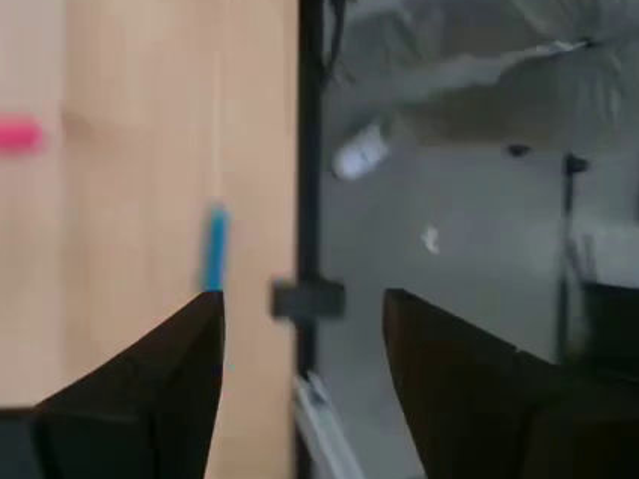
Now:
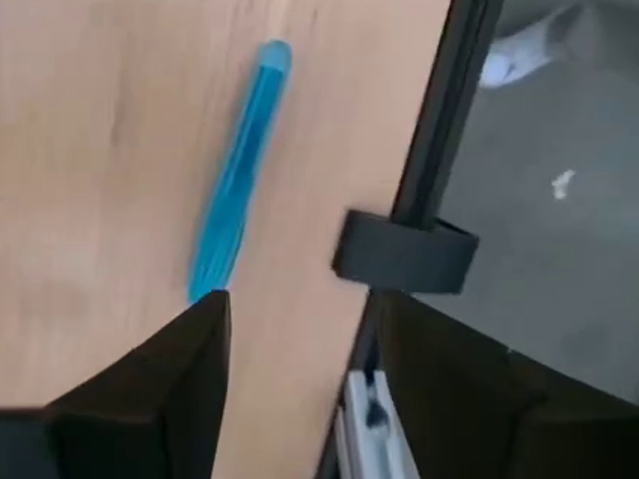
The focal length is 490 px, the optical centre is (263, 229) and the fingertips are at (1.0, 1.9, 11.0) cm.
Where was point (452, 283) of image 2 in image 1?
[337, 312]
